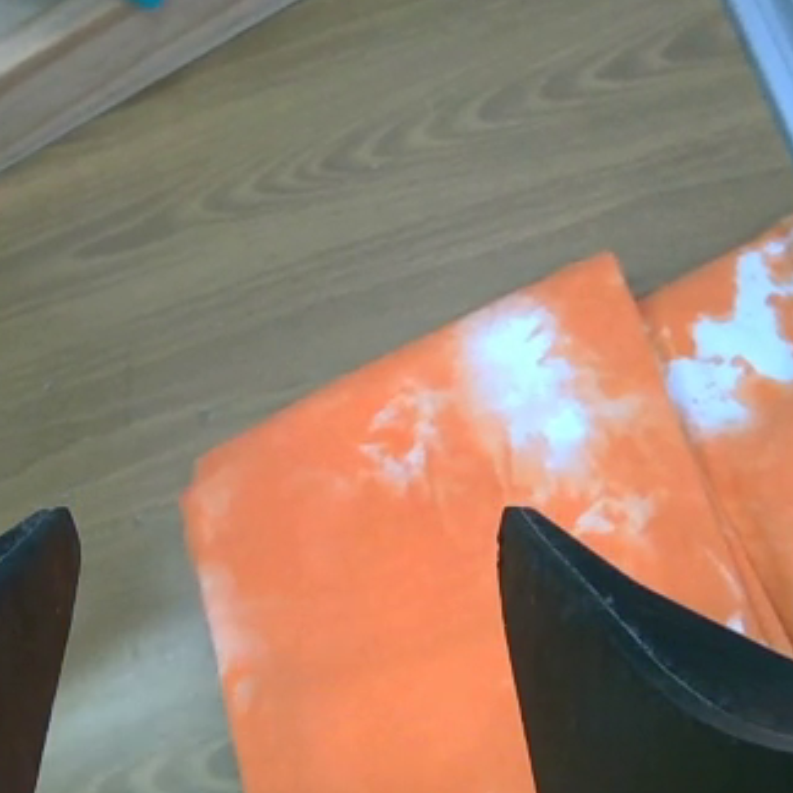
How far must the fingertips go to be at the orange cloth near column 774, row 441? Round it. 8 inches
